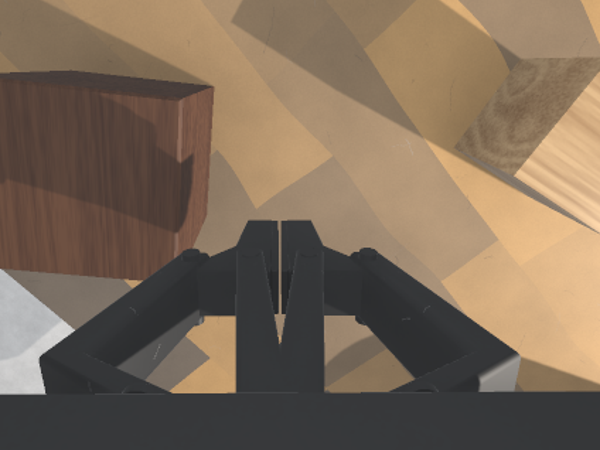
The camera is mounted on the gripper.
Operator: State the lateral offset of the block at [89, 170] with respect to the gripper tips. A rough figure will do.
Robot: 58mm left
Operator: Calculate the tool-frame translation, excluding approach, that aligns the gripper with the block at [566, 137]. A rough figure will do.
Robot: 99mm right, 32mm up
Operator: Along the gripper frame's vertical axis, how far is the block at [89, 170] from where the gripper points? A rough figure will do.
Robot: 25mm up
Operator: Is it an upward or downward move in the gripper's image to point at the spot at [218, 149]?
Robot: Up
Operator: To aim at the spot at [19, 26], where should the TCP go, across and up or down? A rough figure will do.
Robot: 110mm left, 72mm up
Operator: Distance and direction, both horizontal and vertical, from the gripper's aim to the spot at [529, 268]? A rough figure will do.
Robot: 131mm right, 46mm down
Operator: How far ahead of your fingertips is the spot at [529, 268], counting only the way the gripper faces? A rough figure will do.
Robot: 61mm
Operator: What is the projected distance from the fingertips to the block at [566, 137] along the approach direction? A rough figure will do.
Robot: 13mm
